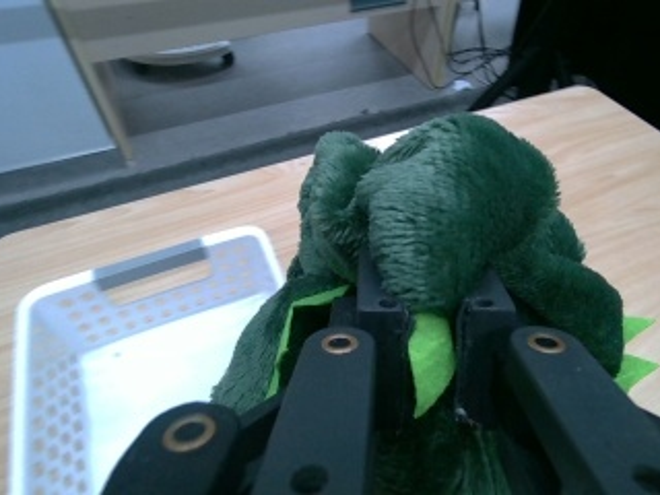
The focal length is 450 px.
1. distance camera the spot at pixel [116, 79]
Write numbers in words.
six feet
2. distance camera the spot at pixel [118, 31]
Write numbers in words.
four feet
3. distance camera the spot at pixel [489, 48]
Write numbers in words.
six feet
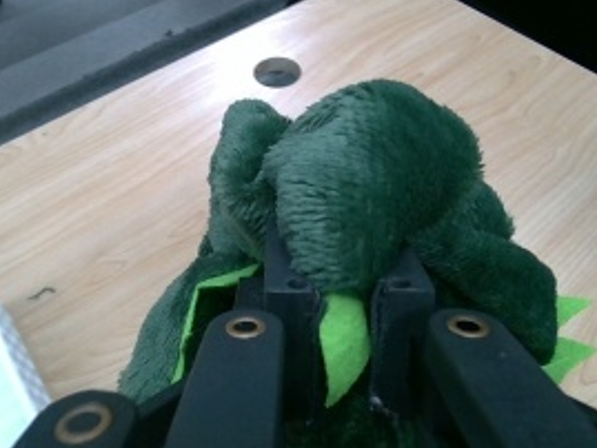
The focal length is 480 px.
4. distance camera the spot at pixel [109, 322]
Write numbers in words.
one foot
